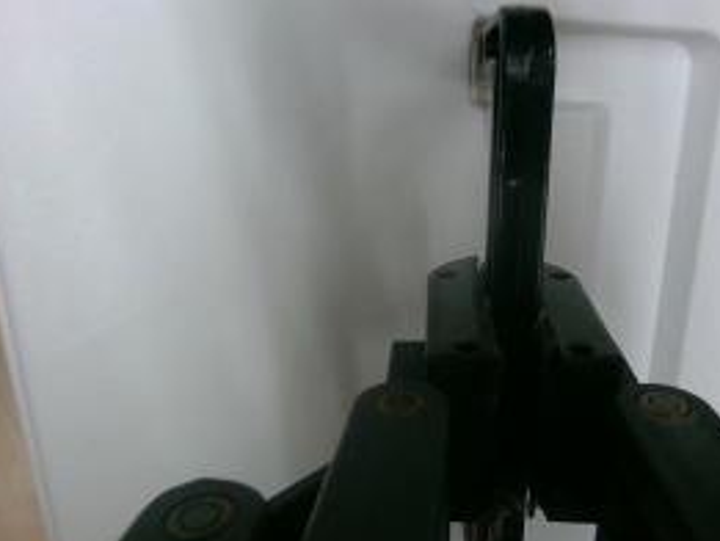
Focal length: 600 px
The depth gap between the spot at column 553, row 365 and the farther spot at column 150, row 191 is 10.1 cm.
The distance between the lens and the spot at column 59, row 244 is 17.8 cm.
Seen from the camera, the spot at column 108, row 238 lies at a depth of 17.9 cm.
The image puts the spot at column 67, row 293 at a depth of 18.1 cm.
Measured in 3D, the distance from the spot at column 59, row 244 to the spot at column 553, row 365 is 15.0 cm.
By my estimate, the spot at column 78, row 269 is 18.0 cm from the camera.
